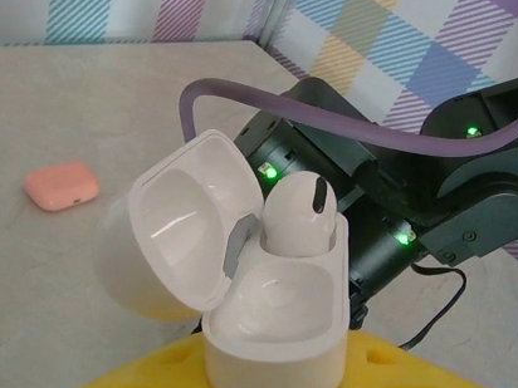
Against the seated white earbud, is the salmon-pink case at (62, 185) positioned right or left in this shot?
Left
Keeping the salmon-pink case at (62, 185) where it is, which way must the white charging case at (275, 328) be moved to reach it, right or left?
Left
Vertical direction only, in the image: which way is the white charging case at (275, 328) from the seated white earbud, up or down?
Down
